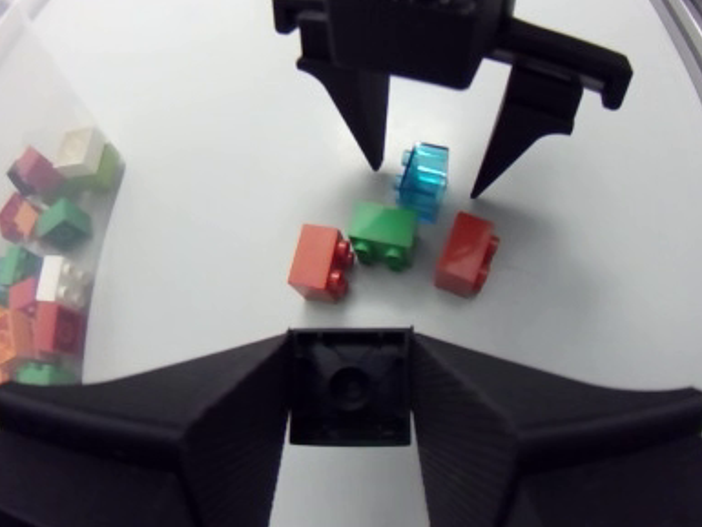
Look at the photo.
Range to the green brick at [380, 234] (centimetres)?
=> ~19.7 centimetres.
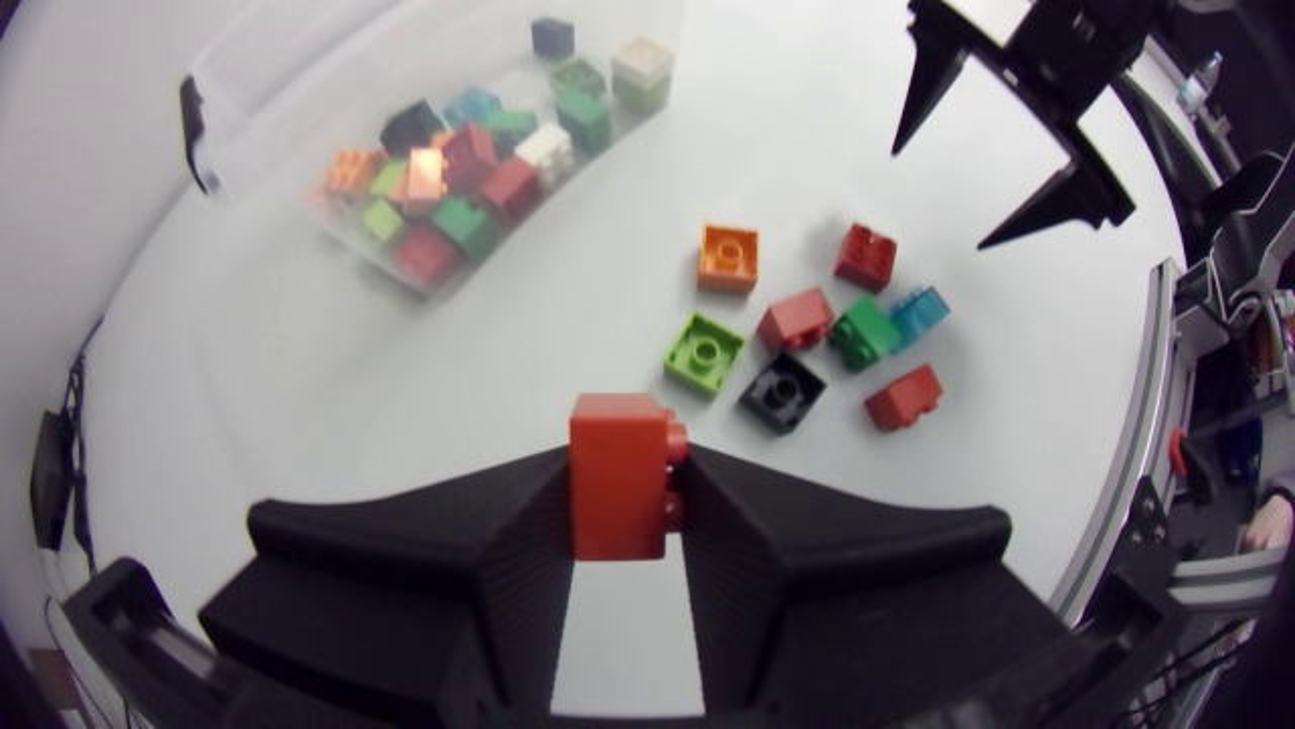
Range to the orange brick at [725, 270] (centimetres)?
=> ~24.5 centimetres.
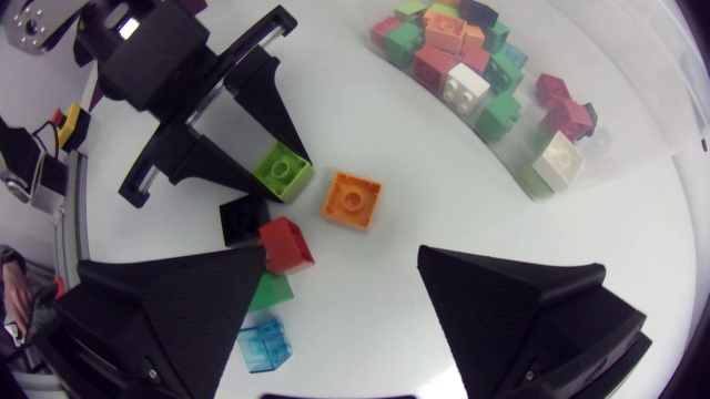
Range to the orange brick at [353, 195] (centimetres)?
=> ~16.3 centimetres.
